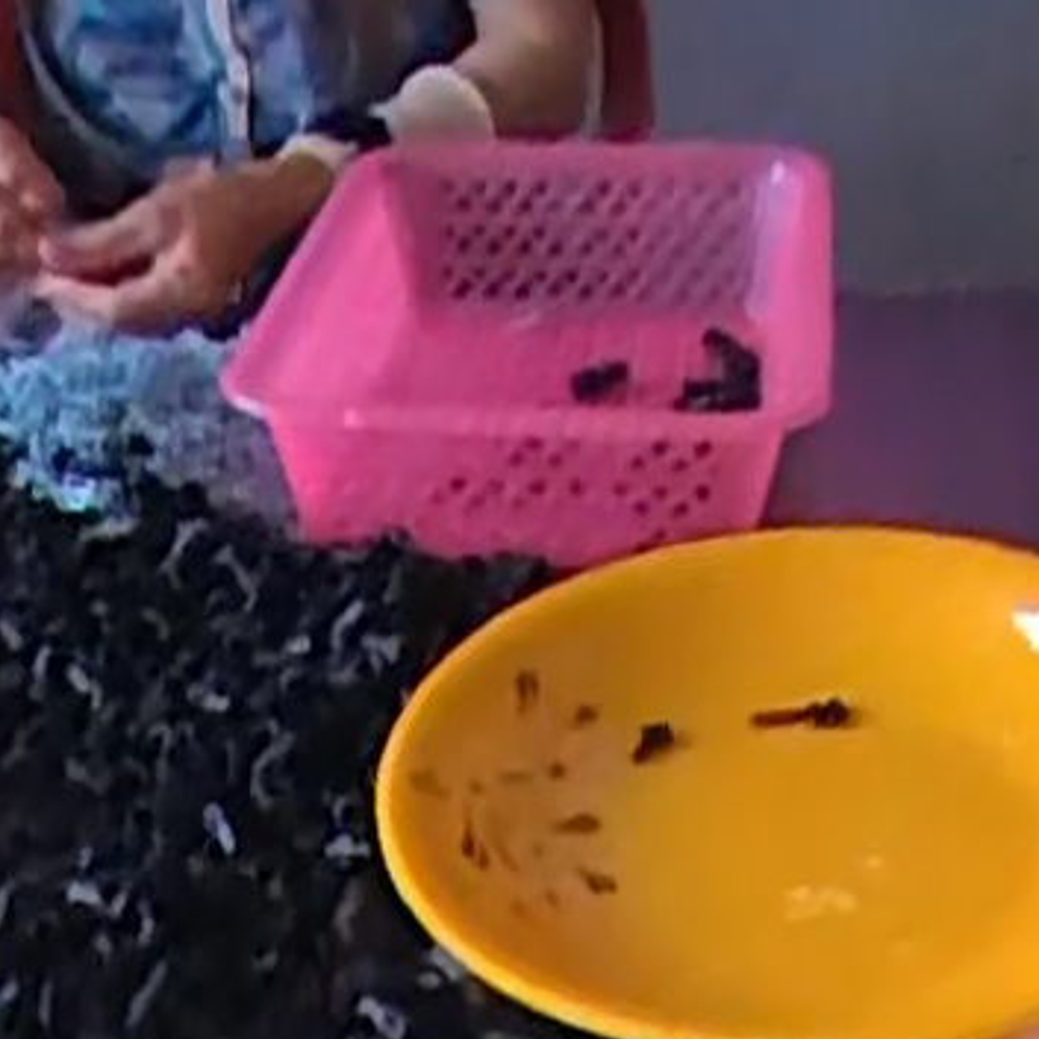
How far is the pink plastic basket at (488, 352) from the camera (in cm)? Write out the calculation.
Opposite edges: (225, 368), (833, 368)
Real span ≈ 24.6 cm
Span in the image = 833 - 225 = 608 px
Focal length ≈ 2220 px
Depth = focal length * real span / span in the image = 2220 * 24.6 / 608 = 89.8 cm
